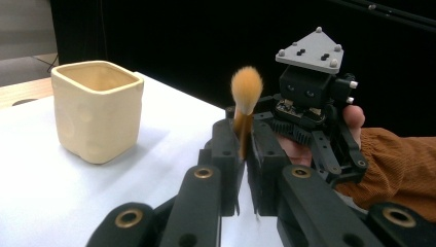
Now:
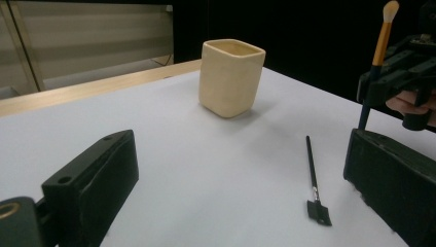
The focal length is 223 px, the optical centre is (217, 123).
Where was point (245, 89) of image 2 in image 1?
[119, 127]
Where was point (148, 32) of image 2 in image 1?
[17, 22]
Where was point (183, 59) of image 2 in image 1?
[73, 60]
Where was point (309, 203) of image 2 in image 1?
out of view
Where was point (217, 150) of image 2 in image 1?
[77, 221]
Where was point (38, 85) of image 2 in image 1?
out of view
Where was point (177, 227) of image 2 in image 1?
out of view
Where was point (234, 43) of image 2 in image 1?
[106, 67]
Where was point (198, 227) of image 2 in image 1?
out of view
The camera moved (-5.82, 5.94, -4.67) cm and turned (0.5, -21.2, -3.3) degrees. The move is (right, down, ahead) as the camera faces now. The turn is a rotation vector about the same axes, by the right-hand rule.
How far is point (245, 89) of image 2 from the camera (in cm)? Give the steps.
Match in image 1: (119, 127)
Lens distortion: small
Without the rotation = (119, 127) rotated by (-0.5, 21.2, 3.3) degrees = (207, 126)
Disparity in x = 207 − 245 = -38 px
Pixels from centre = 207 − 217 = -10 px
Depth = (focal length × move right − pixels from centre × move ahead) ÷ disparity = (223 × (-5.82) − (-10) × (-4.67)) ÷ (-38) = (-1297.86 − 46.7) ÷ (-38) = -1344.56 ÷ (-38) = 35.4 cm
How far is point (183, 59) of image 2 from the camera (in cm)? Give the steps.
Match in image 1: (73, 60)
Lens distortion: small
Without the rotation = (73, 60) rotated by (-0.5, 21.2, 3.3) degrees = (174, 66)
Disparity in x = 174 − 183 = -9 px, too small to triangulate
Depth ≈ 138.7 cm
